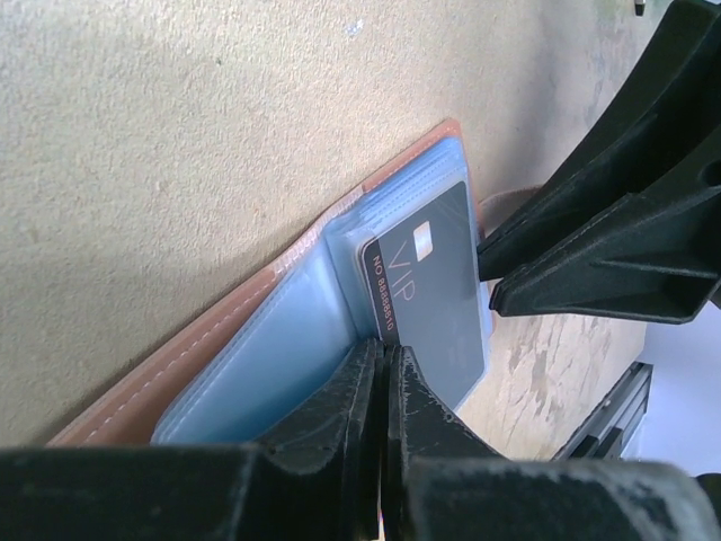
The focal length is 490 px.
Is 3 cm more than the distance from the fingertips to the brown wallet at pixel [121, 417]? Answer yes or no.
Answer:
no
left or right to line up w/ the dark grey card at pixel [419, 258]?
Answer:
right
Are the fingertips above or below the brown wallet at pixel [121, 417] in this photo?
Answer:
above
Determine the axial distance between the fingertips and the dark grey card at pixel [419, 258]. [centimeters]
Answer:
2.4 cm
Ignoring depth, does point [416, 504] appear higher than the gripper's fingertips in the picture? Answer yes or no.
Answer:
no
